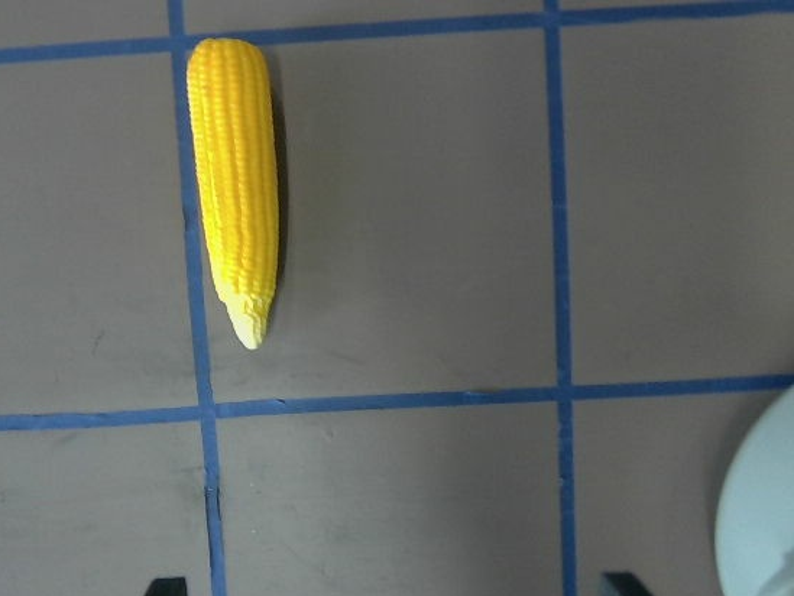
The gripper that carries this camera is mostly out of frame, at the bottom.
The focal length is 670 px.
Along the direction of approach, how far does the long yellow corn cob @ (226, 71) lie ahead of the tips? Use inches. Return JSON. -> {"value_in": 10.1}
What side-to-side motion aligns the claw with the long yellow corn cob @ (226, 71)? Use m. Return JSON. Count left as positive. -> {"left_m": 0.077}
